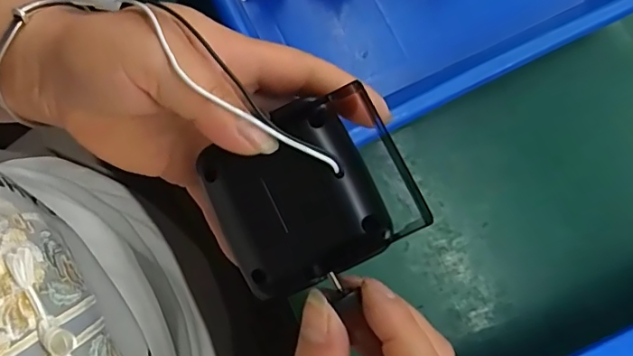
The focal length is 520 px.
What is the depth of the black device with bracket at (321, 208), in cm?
20.7
